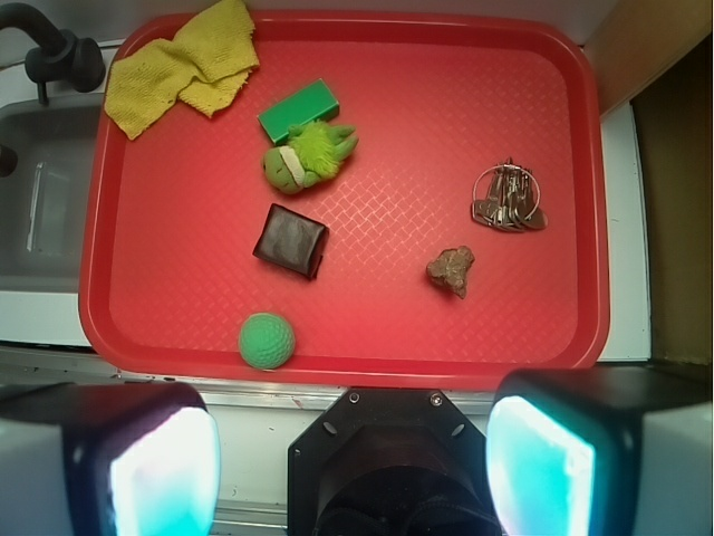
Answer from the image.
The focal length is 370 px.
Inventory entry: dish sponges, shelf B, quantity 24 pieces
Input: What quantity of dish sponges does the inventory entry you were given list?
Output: 24 pieces
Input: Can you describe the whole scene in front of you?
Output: A red tray with rounded corners holds a yellow cloth, a green block, a fuzzy green toy, a dark square object, a green ball, a brown lump and a ring of metal pieces. To the left is a grey sink with a dark faucet, and a brown panel stands to the right. Parts of my gripper, with bright glowing areas, show along the bottom edge.
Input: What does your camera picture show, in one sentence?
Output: It shows a red tray of assorted small objects beside a grey sink, seen from above with parts of my gripper at the bottom edge.
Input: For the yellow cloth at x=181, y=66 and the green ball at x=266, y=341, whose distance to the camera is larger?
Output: The yellow cloth
